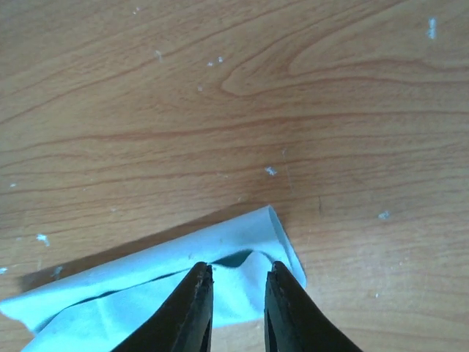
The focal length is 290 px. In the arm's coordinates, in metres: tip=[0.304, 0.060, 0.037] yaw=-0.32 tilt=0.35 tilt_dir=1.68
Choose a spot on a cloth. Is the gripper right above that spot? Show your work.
Cloth: at (86, 311)
Spot straight below the gripper: (245, 250)
Offset right in the image ≈ -0.074 m
Offset up in the image ≈ -0.034 m
Image right, in the arm's axes = (cos(yaw), sin(yaw)) = (cos(-0.32), sin(-0.32)) = (0.949, -0.315)
Image up, in the arm's axes = (-sin(yaw), cos(yaw)) = (0.315, 0.949)
Move = offset right · image right + offset up · image up = -0.074 · (0.949, -0.315) + (-0.034) · (0.315, 0.949) = (-0.081, -0.009) m
Goal = tip + move = (0.304, 0.060) + (-0.081, -0.009) = (0.223, 0.051) m
Length of the move = √((-0.081)² + (-0.009)²) = 0.081 m
Lined up (within 0.02 m)? 0.081 ≥ 0.02, so no
